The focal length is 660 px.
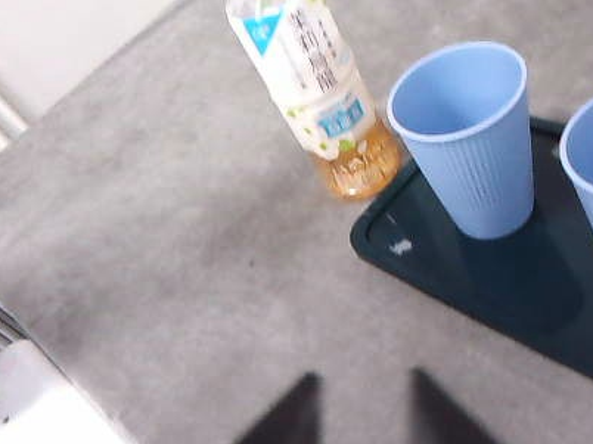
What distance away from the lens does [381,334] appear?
42.6 centimetres

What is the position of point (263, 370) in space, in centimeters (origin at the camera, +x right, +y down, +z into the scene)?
(-2.2, 10.1, 45.0)

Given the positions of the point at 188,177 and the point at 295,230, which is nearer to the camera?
the point at 295,230

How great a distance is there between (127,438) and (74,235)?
0.831ft

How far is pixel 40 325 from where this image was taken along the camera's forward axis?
0.591 metres

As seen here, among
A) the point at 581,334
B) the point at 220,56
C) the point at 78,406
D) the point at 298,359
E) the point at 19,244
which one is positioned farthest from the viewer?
the point at 220,56

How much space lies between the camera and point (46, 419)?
1.683 feet

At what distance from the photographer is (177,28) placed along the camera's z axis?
85.6 cm

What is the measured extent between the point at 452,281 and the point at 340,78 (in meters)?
0.155

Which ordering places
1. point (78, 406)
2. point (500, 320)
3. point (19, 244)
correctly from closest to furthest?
point (500, 320), point (78, 406), point (19, 244)

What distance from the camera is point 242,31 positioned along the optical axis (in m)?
0.423

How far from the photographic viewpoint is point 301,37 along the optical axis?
0.426 metres

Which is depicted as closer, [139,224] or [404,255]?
[404,255]

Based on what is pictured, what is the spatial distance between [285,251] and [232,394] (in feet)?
0.388

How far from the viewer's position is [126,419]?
47.8 centimetres

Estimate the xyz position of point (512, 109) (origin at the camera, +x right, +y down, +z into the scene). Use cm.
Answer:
(11.7, -6.1, 35.4)

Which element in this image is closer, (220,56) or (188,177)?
(188,177)

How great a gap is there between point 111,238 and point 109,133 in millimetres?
174

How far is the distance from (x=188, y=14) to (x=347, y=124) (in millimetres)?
478

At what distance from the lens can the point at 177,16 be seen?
87.6cm

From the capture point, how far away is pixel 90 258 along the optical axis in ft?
2.035

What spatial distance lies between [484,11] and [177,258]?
352mm

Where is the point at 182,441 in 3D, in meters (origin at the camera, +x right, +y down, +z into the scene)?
(-0.074, 0.144, 0.443)
